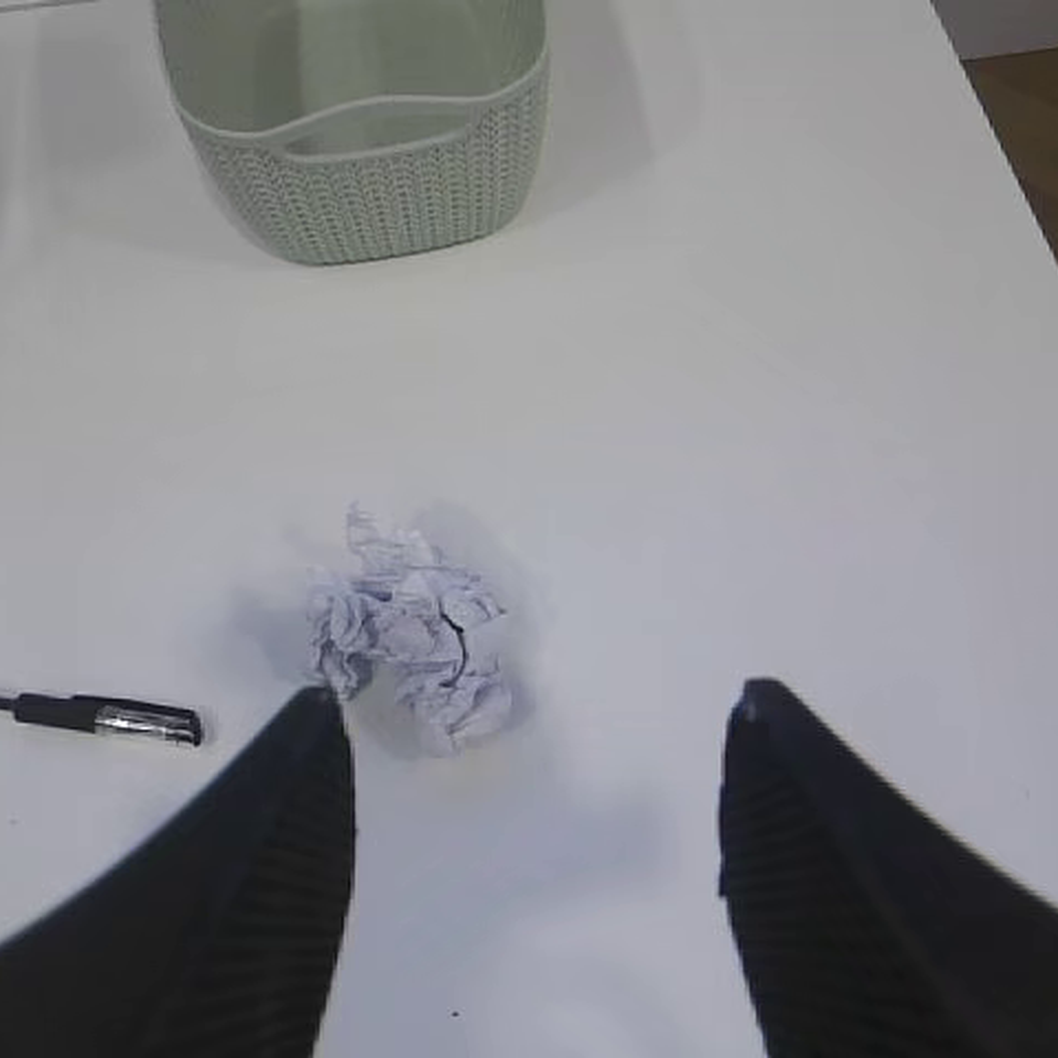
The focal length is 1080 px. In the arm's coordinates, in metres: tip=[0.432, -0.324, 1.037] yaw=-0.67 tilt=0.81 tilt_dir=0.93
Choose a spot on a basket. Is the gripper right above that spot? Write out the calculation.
Basket: at (371, 131)
Where the gripper would land: (543, 858)
Error right in the image ≈ -0.061 m
Error up in the image ≈ 0.257 m
Image right, in the arm's axes = (cos(yaw), sin(yaw)) = (cos(-0.67), sin(-0.67)) = (0.784, -0.621)
Image up, in the arm's axes = (-sin(yaw), cos(yaw)) = (0.621, 0.784)
Move = error right · image right + error up · image up = -0.061 · (0.784, -0.621) + 0.257 · (0.621, 0.784) = (0.112, 0.239) m
Goal = tip + move = (0.432, -0.324) + (0.112, 0.239) = (0.544, -0.085) m
Distance to move = √(0.112² + 0.239²) = 0.264 m
Lined up (within 0.02 m)? 0.264 ≥ 0.02, so no
